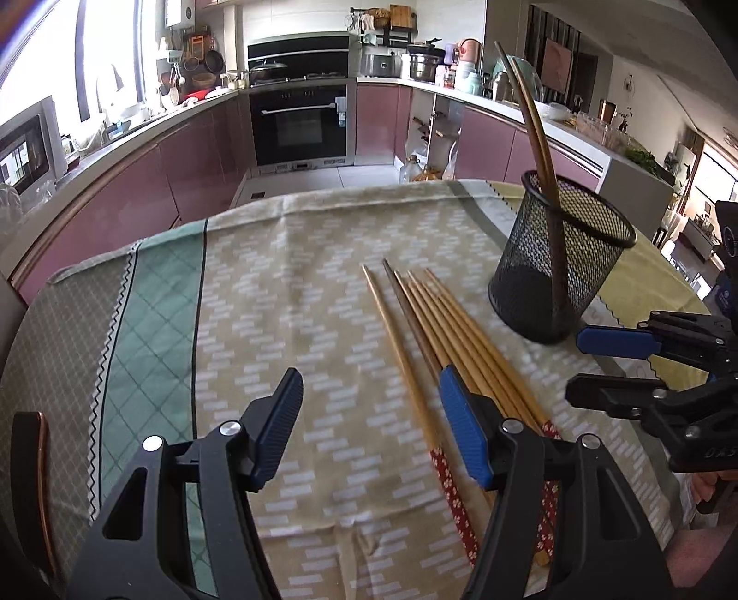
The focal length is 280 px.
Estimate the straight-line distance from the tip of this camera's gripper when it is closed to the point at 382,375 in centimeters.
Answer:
3.4

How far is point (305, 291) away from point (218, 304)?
68 millimetres

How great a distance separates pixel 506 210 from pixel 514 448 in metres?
0.307

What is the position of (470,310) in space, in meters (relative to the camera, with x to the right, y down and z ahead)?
(0.073, 0.008, 0.200)

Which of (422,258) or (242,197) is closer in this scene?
(422,258)

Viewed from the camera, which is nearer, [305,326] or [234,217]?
[305,326]

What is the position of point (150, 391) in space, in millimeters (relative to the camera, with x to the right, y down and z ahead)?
(-145, 60, 137)

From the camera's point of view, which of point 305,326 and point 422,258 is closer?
point 305,326

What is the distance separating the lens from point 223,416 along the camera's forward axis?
13.6 cm

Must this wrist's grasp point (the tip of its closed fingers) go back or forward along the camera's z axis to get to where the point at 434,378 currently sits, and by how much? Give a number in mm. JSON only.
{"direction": "forward", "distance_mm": 29}

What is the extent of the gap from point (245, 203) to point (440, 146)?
4.439ft

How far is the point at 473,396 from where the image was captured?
0.302 feet

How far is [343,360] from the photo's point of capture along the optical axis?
16.7 cm

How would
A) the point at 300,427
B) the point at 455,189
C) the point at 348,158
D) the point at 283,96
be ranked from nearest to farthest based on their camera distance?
the point at 300,427 < the point at 455,189 < the point at 283,96 < the point at 348,158

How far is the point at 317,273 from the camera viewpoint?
0.218 metres

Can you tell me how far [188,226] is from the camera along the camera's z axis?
237mm

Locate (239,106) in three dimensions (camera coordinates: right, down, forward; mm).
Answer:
(-997, -1453, 1615)

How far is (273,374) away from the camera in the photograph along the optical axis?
0.516 feet

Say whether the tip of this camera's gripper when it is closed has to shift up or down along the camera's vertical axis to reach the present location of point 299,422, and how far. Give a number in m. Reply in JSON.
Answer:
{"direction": "down", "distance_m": 0.031}

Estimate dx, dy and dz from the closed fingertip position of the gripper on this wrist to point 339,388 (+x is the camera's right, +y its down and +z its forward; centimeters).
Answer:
(-1.8, 1.6, 2.4)

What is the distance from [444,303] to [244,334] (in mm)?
142

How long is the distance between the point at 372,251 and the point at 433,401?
0.137 metres

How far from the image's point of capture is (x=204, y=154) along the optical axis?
3.615ft

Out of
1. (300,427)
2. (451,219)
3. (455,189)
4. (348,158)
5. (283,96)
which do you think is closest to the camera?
(300,427)

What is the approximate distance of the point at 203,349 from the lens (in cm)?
16.4

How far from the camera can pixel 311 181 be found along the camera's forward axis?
2.016m

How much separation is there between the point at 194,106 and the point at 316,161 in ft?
4.357
